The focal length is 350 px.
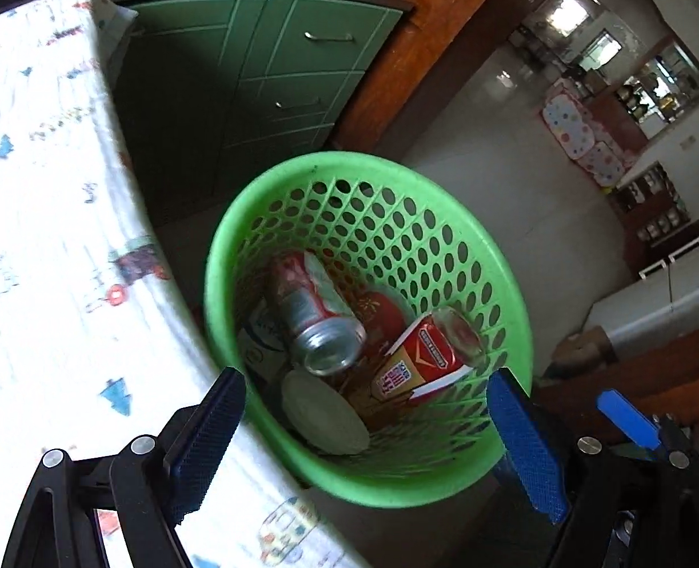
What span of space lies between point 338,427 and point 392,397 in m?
0.067

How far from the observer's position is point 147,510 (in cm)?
5.1

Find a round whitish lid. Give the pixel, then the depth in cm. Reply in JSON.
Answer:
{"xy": [324, 418], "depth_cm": 27.6}

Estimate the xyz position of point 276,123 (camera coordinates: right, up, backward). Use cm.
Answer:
(-19.7, 42.1, -85.1)

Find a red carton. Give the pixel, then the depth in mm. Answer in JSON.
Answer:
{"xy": [422, 358], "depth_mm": 294}

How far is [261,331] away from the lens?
363 millimetres

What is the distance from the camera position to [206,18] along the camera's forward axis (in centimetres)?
43.6

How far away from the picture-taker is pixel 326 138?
3.514 ft

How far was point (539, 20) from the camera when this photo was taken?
137.37 inches

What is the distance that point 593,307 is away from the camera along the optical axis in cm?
178.2

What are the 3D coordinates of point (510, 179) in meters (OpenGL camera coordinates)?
(1.018, 0.665, -2.015)

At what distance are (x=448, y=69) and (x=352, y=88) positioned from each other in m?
0.281

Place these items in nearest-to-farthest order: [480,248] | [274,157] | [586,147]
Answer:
[480,248] < [274,157] < [586,147]

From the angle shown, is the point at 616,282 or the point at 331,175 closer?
the point at 331,175

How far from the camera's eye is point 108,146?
0.579 feet

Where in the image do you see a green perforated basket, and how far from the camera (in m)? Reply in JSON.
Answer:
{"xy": [424, 472], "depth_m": 0.211}

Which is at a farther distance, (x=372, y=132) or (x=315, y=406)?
(x=372, y=132)

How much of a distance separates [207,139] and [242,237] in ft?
2.169

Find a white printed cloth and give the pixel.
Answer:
[4, 252]

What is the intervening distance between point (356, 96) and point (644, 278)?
1.822 m

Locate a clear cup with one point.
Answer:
(456, 330)

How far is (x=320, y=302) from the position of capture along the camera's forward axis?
29.0cm

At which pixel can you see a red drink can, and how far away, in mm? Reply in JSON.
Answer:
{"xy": [316, 312], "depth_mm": 284}
